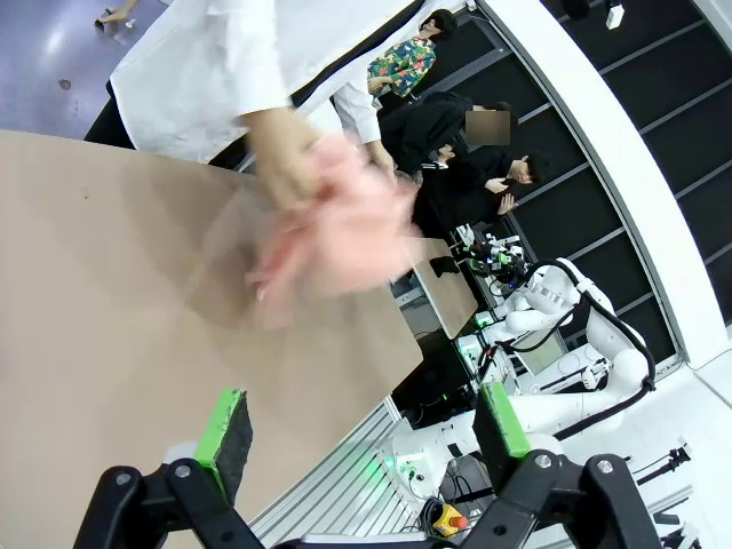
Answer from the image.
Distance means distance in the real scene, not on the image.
dist the point at [271, 132] to the point at [491, 57]? Answer in a sentence.
The point at [271, 132] and the point at [491, 57] are 4.77 meters apart.
quick q: the point at [381, 446] under 2 meters from the cam? Return a boolean.
True
The point at [307, 84] vs the point at [593, 28], which is nearer the lens? Answer in a sentence.
Measured from the camera, the closer of the point at [307, 84] and the point at [593, 28] is the point at [307, 84].
Can you tell how far the point at [271, 132] is from the camera? Answer in a sentence.
The photo places the point at [271, 132] at a depth of 0.50 meters.
The point at [490, 15] and the point at [641, 445]: which of them is farther from the lens? Answer in a sentence.
Of the two, the point at [490, 15] and the point at [641, 445], the farther is the point at [490, 15].
